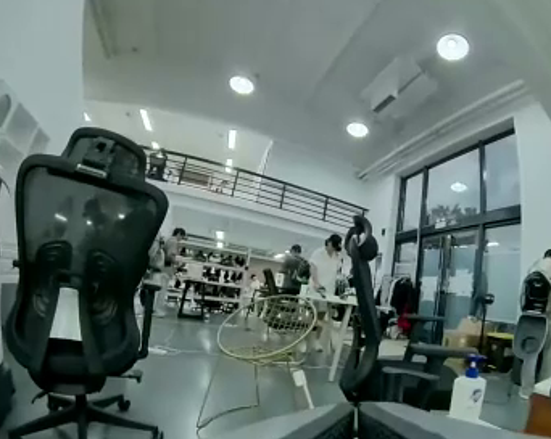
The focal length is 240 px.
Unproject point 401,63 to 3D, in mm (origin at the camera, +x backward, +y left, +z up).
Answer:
(-3913, -2045, 3007)

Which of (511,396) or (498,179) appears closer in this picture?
(511,396)

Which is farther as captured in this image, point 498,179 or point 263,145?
point 263,145

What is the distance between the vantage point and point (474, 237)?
3.59m

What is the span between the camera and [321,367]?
2.17 metres

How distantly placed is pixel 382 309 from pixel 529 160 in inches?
149.42

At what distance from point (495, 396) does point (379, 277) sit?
4.13 metres

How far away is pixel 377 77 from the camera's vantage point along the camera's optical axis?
4407mm

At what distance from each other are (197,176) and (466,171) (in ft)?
19.60

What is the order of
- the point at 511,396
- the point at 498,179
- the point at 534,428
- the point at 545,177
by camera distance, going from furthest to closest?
the point at 498,179, the point at 545,177, the point at 511,396, the point at 534,428

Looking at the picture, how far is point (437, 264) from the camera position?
4.20m

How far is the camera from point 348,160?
7.06 metres

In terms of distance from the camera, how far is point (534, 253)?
6.932 feet

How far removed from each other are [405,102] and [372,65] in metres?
1.00

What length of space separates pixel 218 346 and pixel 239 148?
535.0cm

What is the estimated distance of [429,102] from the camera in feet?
14.81

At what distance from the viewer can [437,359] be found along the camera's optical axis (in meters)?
0.57

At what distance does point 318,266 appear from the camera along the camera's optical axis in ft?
9.76

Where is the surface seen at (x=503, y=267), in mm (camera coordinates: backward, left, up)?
(-2849, -3737, -597)

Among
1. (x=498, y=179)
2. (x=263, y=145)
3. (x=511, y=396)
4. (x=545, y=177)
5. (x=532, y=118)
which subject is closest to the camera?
(x=511, y=396)

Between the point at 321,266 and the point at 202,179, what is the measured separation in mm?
4096

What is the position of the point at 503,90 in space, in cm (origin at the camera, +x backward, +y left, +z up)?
(-308.4, -371.4, 266.0)
